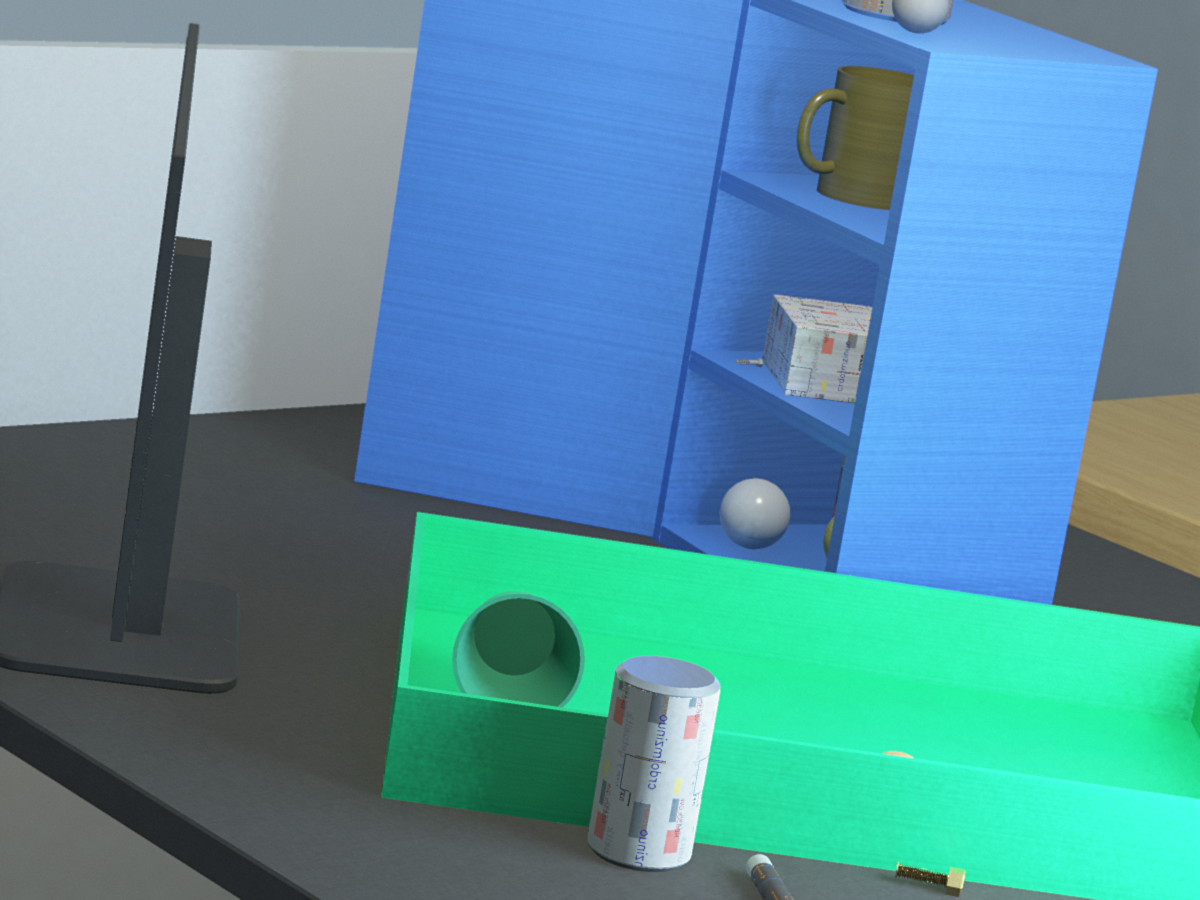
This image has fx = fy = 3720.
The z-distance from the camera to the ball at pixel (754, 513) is 9.7 ft.
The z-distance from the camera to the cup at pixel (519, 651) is 8.5 ft.
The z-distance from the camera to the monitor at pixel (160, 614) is 8.4 ft.
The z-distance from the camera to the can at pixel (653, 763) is 7.5 ft.
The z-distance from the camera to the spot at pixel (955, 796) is 7.8 ft.
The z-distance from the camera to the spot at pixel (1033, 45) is 9.3 ft.
